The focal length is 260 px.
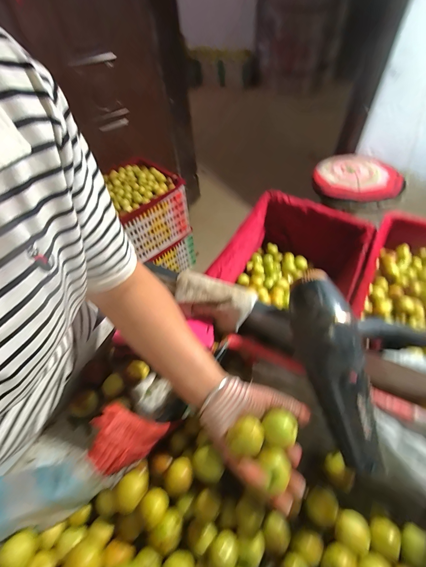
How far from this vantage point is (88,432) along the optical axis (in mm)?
402

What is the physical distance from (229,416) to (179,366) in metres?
0.089

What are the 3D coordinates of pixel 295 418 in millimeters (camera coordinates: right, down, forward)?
(101, 167, 320)

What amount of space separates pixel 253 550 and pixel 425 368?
325 mm

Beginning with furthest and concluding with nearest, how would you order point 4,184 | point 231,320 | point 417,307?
point 417,307 > point 231,320 > point 4,184

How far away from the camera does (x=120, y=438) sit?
31.8 cm

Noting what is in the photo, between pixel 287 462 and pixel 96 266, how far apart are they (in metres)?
0.310

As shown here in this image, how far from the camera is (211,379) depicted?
1.132 feet

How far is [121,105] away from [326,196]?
102.3 cm

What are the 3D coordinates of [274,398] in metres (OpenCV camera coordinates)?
(0.079, 0.150, 0.338)

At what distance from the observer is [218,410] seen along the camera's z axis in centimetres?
33.1

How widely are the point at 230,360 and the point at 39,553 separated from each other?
12.66 inches

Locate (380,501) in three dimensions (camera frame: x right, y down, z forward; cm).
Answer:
(23.3, 30.5, 36.3)

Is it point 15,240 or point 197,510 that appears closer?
point 15,240

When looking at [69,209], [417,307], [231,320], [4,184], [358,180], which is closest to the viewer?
[4,184]

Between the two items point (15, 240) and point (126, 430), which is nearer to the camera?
point (15, 240)

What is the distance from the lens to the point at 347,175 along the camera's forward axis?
1.033 metres

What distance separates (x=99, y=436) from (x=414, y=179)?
1307 millimetres

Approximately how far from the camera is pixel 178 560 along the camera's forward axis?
289 millimetres

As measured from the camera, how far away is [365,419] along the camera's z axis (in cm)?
29.6

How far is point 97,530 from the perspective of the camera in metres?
0.301

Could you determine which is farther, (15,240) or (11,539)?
(11,539)

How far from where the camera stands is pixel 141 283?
360 mm
